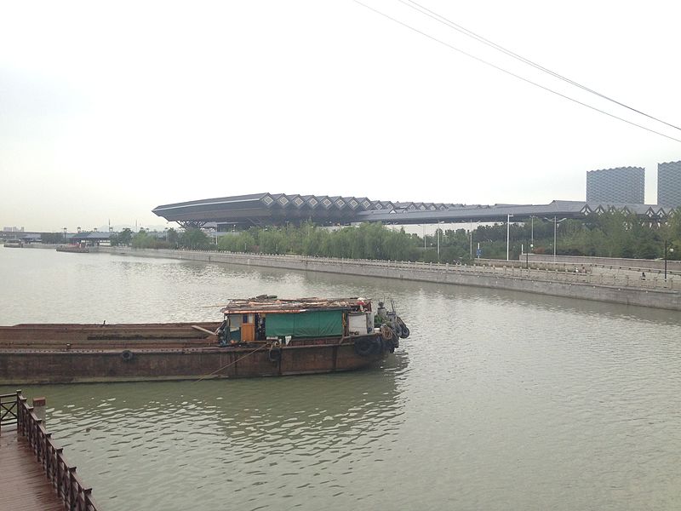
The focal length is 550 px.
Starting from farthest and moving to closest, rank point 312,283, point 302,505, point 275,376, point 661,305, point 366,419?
point 312,283
point 661,305
point 275,376
point 366,419
point 302,505

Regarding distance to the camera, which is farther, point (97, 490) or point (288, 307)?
point (288, 307)

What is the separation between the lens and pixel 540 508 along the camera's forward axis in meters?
12.4

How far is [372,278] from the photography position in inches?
2849

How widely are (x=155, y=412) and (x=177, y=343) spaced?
4668mm

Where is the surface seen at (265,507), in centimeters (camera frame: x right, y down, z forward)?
(-170, 568, 1234)

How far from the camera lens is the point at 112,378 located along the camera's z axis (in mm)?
21094

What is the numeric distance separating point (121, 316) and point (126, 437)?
25.0 metres

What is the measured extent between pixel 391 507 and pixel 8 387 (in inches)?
626

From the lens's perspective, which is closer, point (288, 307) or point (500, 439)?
point (500, 439)

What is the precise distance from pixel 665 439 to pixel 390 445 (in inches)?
322

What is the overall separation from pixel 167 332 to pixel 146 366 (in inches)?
136

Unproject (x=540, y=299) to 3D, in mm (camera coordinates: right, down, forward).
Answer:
(17454, 3817, 47562)

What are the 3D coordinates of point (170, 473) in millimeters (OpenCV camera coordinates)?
(-4323, 5537, 13906)

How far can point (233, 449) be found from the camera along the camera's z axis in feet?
50.9

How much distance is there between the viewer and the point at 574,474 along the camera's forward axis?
14.0 meters

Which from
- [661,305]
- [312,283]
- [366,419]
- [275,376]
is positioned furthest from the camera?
[312,283]

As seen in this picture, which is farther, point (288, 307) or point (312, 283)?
point (312, 283)

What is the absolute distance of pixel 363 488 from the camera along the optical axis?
43.4 ft

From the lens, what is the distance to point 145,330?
24.4 meters

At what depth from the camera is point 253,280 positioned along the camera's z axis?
69.9 meters

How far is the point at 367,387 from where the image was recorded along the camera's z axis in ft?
69.6

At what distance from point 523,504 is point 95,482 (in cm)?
1022
